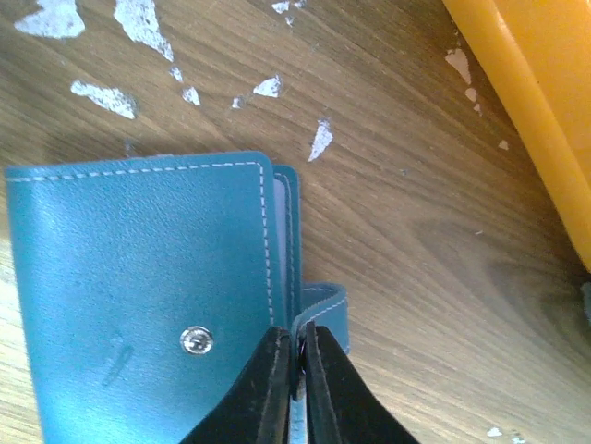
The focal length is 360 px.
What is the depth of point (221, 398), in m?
0.105
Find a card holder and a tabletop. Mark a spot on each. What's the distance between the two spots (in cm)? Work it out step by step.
Card holder: at (139, 278), depth: about 9.7 cm
Tabletop: at (416, 185), depth: about 13.2 cm
Offset in the image plane: about 9.1 cm
Depth offset = 13.2 - 9.7 = 3.5 cm
Distance = sqrt(offset in the image plane^2 + depth offset^2) = sqrt(9.1^2 + 3.5^2) = 9.7 cm
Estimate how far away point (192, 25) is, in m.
0.113
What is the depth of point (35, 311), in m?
0.095
